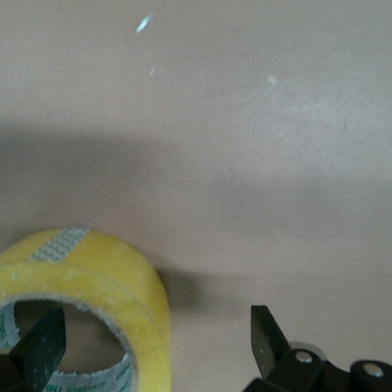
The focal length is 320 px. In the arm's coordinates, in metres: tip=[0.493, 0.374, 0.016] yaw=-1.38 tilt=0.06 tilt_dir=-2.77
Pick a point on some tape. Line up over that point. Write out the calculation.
Tape: pixel (79, 268)
Where the gripper would land: (158, 312)
Error right in the picture: about -0.029 m
Error up in the picture: about 0.037 m
Picture right, in the arm's axes = (cos(yaw), sin(yaw)) = (cos(-1.38), sin(-1.38)) = (0.190, -0.982)
Picture up, in the arm's axes = (-sin(yaw), cos(yaw)) = (0.982, 0.190)
Move = error right * picture right + error up * picture up = -0.029 * (0.190, -0.982) + 0.037 * (0.982, 0.190) = (0.031, 0.036) m
Goal = tip + move = (0.493, 0.374) + (0.031, 0.036) = (0.524, 0.410) m
Length of the move = sqrt(0.031^2 + 0.036^2) = 0.048 m
Lined up before the move (within 0.02 m)? 0.048 >= 0.02, so no
